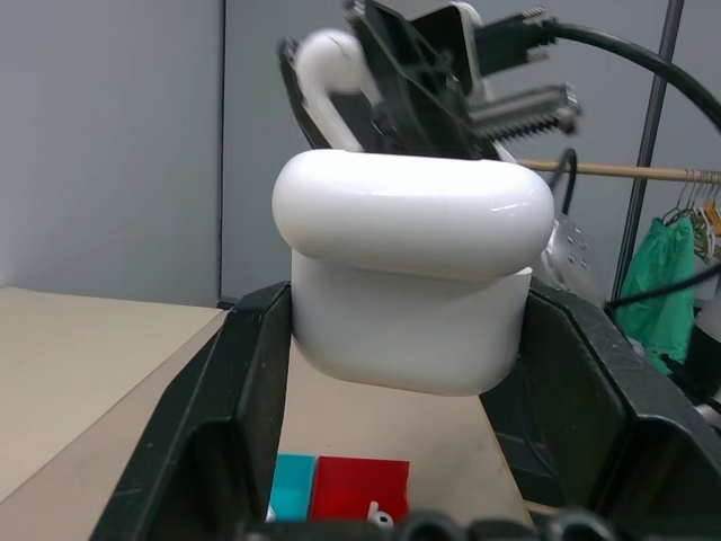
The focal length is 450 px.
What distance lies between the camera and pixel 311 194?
0.254ft

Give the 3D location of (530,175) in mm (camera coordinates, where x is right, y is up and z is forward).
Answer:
(29, 17, 77)

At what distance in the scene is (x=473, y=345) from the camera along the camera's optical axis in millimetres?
88

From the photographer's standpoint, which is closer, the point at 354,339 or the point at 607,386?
the point at 607,386

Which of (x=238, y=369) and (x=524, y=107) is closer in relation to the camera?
(x=238, y=369)

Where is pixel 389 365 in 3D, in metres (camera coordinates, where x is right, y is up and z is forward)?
(0.006, -0.019, 0.093)

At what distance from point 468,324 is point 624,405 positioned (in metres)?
0.03

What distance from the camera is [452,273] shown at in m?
0.08

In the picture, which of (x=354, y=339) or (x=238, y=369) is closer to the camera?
(x=238, y=369)

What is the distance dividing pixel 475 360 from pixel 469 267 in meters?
0.02

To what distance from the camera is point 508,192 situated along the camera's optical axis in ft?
0.24

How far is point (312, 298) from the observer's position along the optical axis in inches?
3.59

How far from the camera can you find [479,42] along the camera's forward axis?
16.5 centimetres

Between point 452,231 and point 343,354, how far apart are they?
0.04 metres

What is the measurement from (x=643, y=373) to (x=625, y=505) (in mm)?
20

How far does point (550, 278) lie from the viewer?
8.95 inches

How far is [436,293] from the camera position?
0.09 meters

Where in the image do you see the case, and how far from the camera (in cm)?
(408, 271), 8.1 cm
